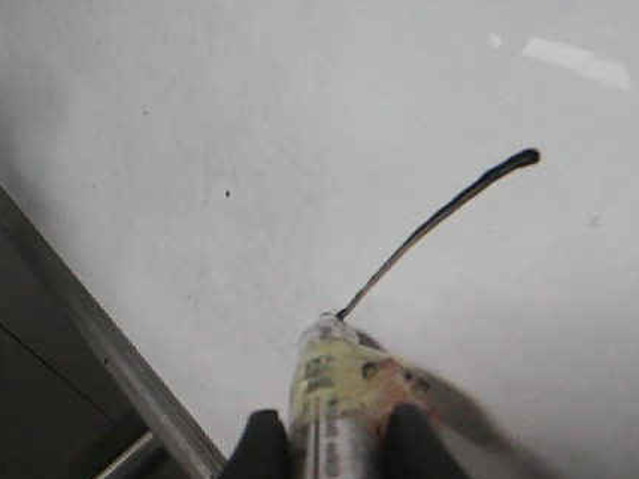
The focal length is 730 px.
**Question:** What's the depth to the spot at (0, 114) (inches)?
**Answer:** Around 16.8 in.

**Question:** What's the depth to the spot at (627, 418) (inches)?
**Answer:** Around 5.4 in.

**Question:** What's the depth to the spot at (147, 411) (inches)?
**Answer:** Around 11.4 in.

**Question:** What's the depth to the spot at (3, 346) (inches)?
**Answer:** Around 44.6 in.

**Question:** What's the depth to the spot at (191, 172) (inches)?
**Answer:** Around 10.3 in.

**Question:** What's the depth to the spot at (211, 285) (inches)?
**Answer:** Around 10.0 in.

